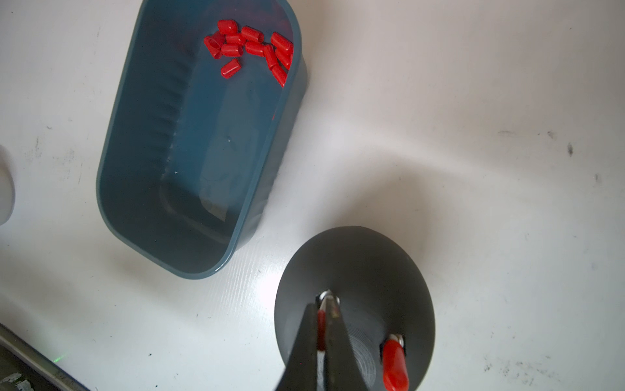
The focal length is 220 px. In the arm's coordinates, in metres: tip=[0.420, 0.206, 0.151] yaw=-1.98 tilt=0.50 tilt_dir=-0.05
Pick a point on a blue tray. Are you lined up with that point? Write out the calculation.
Blue tray: at (198, 135)
Where the gripper would land: (331, 279)
Gap right in the picture ≈ -0.180 m
Gap up in the picture ≈ 0.116 m
Picture right, in the arm's axes = (cos(yaw), sin(yaw)) = (cos(-1.98), sin(-1.98)) = (-0.398, -0.917)
Picture up, in the arm's axes = (-sin(yaw), cos(yaw)) = (0.917, -0.398)
Move = gap right · picture right + gap up · picture up = -0.180 · (-0.398, -0.917) + 0.116 · (0.917, -0.398) = (0.178, 0.119) m
New position = tip + move = (0.420, 0.206) + (0.178, 0.119) = (0.598, 0.325) m
Distance to move = √(0.178² + 0.119²) = 0.214 m
Lined up (within 0.02 m)? 0.214 ≥ 0.02, so no
